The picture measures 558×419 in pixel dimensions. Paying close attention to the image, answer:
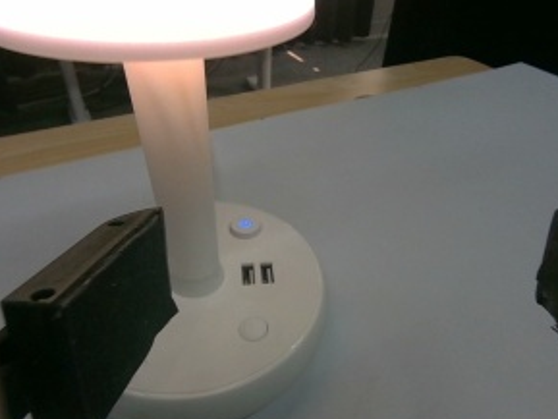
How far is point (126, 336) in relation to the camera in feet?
0.261

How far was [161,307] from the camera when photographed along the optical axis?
92mm

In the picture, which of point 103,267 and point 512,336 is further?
point 512,336

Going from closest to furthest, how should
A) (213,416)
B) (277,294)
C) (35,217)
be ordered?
(213,416)
(277,294)
(35,217)

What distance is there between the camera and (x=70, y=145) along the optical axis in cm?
35.9

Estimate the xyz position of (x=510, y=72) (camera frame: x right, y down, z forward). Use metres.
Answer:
(0.293, -0.174, 0.506)

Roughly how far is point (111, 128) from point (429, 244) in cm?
28.9

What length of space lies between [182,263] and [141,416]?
57mm

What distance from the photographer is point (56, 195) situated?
28.0 centimetres

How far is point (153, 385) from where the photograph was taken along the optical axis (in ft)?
0.500

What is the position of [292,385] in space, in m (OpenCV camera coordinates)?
(0.006, 0.077, 0.183)

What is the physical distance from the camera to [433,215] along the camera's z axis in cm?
27.8

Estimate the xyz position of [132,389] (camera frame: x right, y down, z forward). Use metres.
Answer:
(-0.051, 0.063, 0.152)

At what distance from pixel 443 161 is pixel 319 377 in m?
0.221

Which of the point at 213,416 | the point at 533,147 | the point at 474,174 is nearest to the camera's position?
the point at 213,416

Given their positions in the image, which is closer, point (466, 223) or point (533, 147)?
point (466, 223)

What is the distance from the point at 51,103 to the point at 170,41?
6.190 feet

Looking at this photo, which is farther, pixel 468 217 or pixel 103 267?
pixel 468 217

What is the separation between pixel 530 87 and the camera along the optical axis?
46.8cm

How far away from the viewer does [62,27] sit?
0.293 ft

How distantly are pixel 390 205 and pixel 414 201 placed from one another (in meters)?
0.019

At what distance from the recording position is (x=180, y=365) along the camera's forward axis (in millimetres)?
159

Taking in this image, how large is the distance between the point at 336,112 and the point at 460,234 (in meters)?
0.176
